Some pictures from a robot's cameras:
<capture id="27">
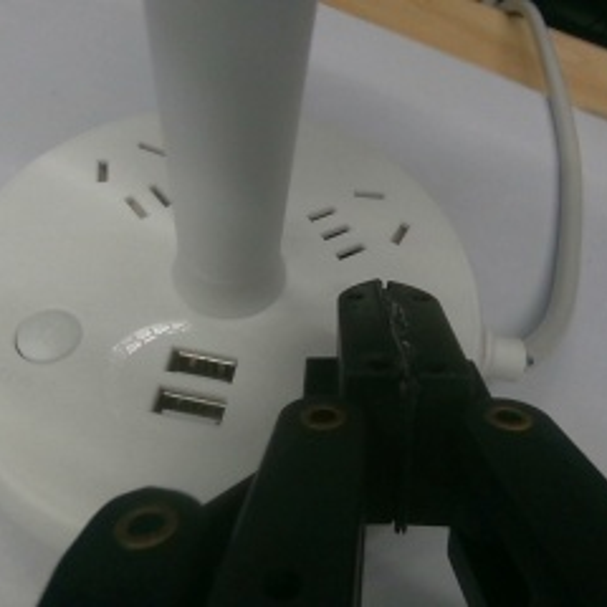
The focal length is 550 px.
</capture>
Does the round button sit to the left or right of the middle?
left
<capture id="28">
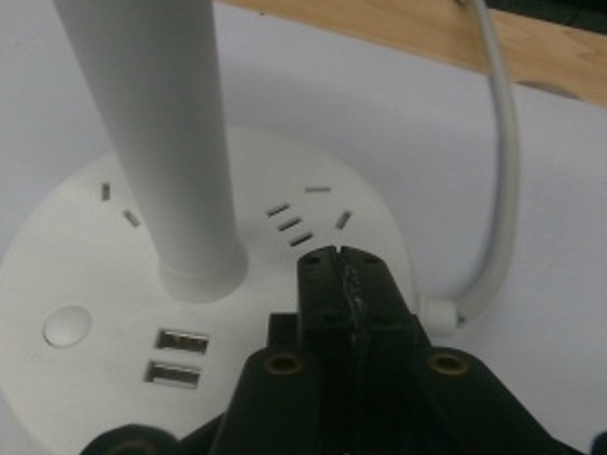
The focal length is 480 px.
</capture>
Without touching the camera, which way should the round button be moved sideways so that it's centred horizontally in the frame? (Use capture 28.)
right
